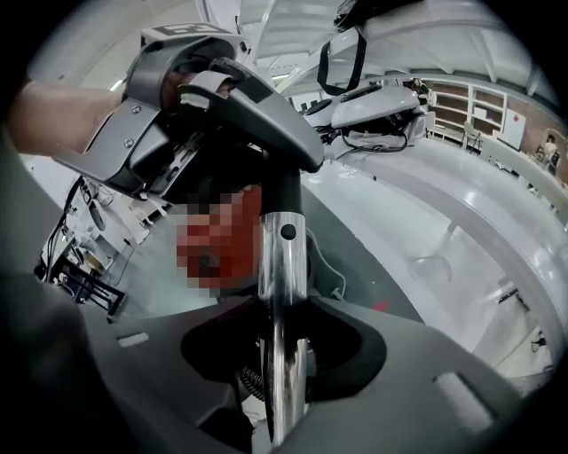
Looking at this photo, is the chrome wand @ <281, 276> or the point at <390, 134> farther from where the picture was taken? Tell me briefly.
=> The point at <390, 134>, by depth.
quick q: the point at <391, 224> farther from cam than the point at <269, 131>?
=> Yep
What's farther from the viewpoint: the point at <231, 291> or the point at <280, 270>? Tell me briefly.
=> The more distant is the point at <231, 291>.
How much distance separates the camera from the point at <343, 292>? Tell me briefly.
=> About 0.435 m from the camera.
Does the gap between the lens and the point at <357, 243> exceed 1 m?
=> Nope
